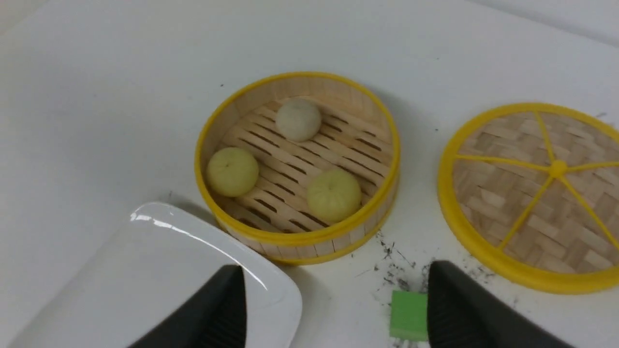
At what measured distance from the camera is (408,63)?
1.964 feet

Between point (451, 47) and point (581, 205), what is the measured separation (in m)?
0.285

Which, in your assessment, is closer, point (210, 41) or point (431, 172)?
point (431, 172)

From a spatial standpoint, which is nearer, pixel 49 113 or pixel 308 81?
pixel 308 81

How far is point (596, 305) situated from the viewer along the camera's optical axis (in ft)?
1.322

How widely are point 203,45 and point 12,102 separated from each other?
11.61 inches

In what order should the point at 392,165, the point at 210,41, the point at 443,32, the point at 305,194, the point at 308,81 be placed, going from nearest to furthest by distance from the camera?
the point at 392,165 → the point at 305,194 → the point at 308,81 → the point at 443,32 → the point at 210,41

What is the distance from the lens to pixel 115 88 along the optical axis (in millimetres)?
642

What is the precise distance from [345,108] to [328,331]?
258 mm

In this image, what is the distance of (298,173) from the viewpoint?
49.3cm

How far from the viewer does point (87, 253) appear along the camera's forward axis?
1.637 feet

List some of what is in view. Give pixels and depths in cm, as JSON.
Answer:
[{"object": "plate", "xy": [160, 271], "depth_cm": 47.3}, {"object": "basket", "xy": [300, 237], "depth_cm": 40.8}]

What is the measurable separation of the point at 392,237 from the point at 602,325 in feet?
0.665

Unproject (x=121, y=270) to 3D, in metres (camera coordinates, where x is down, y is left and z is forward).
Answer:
(0.097, 0.214, 0.478)

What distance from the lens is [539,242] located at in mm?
416

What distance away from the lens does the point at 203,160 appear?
0.483 m

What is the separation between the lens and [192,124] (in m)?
0.587

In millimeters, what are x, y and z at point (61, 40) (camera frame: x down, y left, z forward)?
(-231, 421, 721)
